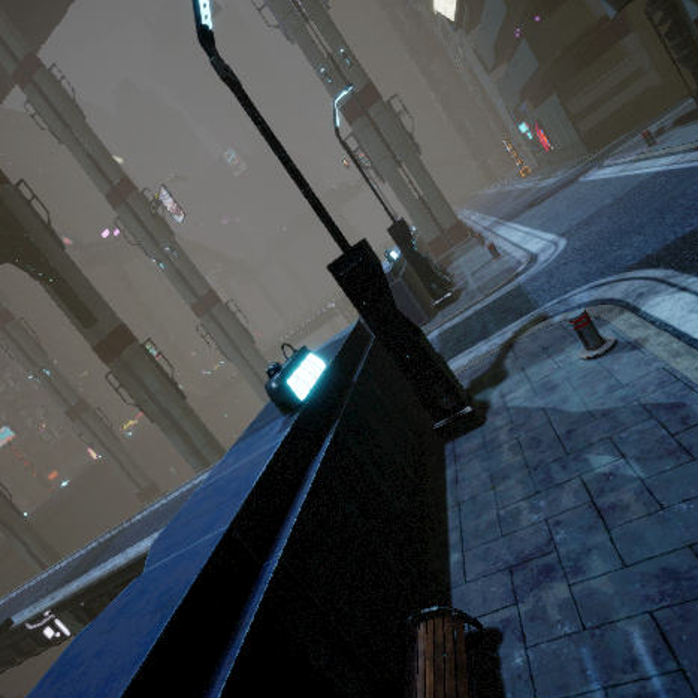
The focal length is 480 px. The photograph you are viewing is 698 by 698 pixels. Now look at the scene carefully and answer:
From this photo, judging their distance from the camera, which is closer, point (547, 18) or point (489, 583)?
point (489, 583)

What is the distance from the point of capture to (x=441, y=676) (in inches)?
117

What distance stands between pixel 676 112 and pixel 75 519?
53.2m

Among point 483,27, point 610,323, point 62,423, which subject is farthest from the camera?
point 62,423

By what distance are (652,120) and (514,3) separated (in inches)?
347

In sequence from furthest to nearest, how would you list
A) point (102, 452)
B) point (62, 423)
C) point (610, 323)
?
point (62, 423) → point (102, 452) → point (610, 323)

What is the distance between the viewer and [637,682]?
273 cm

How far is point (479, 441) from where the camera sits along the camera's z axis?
6427 mm

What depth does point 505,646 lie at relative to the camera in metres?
3.41

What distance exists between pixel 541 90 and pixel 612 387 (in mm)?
33045

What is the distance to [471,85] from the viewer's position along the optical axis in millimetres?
60365

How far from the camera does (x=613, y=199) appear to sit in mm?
14174

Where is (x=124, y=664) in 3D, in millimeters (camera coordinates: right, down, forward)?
(-1077, 1517, 2079)

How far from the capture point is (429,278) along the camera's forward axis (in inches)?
602

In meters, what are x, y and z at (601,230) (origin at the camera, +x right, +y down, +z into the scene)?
(5.83, -2.66, 12.04)

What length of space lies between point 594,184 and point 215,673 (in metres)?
19.8

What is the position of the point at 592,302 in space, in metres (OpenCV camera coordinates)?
(4.01, -0.71, 8.44)

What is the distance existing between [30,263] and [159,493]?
78.7 ft

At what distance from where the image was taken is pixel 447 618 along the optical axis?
3.41 metres

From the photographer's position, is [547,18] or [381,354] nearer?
[381,354]

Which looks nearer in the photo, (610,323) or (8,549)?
(610,323)

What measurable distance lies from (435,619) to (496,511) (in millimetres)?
1704

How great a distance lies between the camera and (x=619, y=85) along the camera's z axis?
83.9 feet
